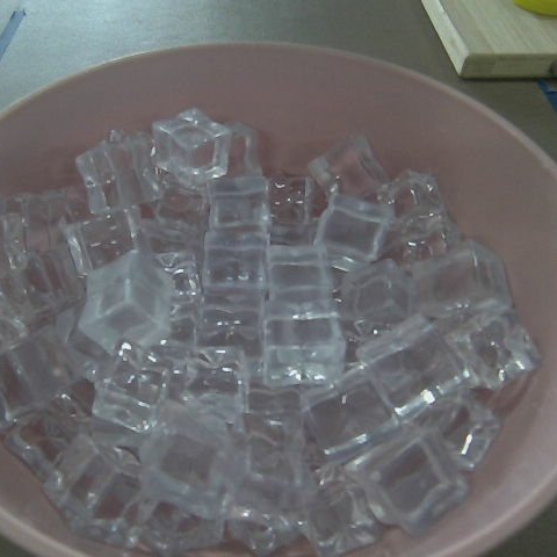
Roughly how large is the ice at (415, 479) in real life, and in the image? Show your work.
Physical span ≈ 2.6 cm
Edge pixels: (370, 507), (450, 459)
Apparent span = √((450 − 370)² + (507 − 459)²) = 93 px
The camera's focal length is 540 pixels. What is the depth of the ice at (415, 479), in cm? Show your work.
Depth = focal length × physical span / apparent span = 540 × 2.6 / 93 = 15.1 cm
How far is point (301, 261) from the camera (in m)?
0.192
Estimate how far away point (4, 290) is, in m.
0.174
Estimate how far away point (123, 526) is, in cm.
15.0
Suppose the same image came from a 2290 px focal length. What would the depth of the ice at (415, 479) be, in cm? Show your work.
Depth = focal length × physical span / apparent span = 2290 × 2.6 / 93 = 64.0 cm
